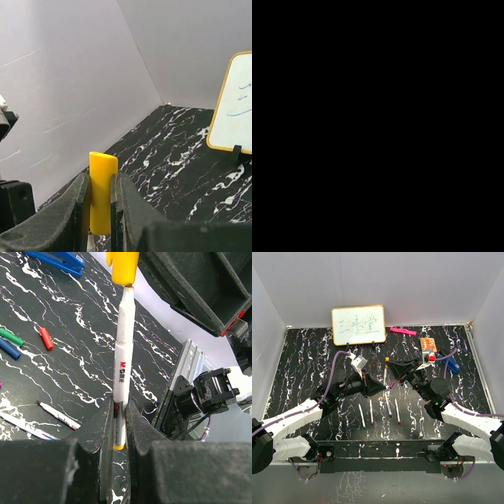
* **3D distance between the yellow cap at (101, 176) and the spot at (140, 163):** 22.9 inches
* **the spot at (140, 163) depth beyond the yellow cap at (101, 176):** 22.7 inches
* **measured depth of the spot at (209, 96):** 31.9 inches
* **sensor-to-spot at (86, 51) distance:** 32.3 inches
